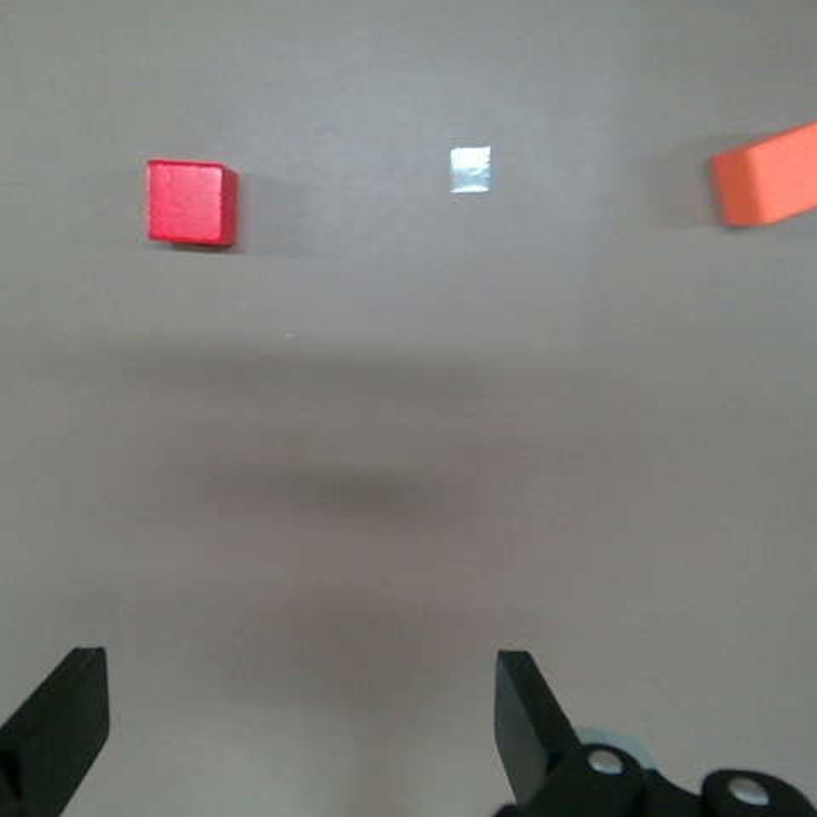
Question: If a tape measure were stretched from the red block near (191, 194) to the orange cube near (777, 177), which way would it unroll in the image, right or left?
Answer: Right

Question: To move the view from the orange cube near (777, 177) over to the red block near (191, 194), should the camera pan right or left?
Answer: Left

